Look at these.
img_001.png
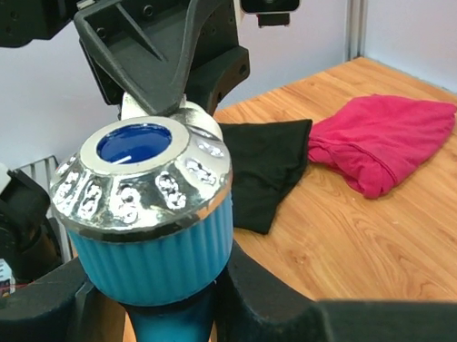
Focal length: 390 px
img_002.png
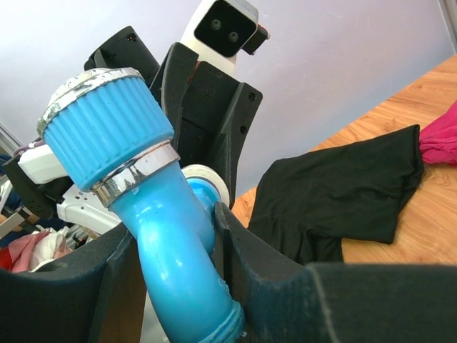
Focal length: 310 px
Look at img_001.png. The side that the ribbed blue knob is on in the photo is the left.
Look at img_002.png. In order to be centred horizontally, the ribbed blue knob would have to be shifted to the right.
